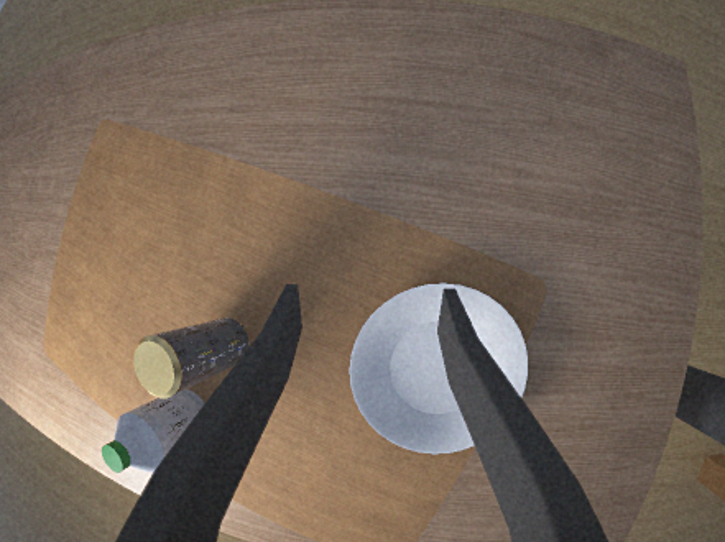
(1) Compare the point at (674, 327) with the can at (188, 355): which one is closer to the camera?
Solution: Comparing the point at (674, 327) and the can at (188, 355), the smaller distance from the camera belongs to the can at (188, 355).
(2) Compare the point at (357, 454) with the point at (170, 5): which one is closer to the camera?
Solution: Comparing the point at (357, 454) and the point at (170, 5), the smaller distance from the camera belongs to the point at (357, 454).
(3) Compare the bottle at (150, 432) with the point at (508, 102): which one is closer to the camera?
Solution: Comparing the bottle at (150, 432) and the point at (508, 102), the smaller distance from the camera belongs to the bottle at (150, 432).
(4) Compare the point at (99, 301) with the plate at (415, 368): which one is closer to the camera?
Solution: Comparing the point at (99, 301) and the plate at (415, 368), the smaller distance from the camera belongs to the plate at (415, 368).
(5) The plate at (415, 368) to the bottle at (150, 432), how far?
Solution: Taking depth into account, the plate at (415, 368) and the bottle at (150, 432) are 275 mm apart.
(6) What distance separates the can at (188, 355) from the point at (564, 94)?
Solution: The can at (188, 355) and the point at (564, 94) are 457 mm apart.
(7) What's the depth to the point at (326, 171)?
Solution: Along the camera's viewing axis, the point at (326, 171) is 366 mm out.
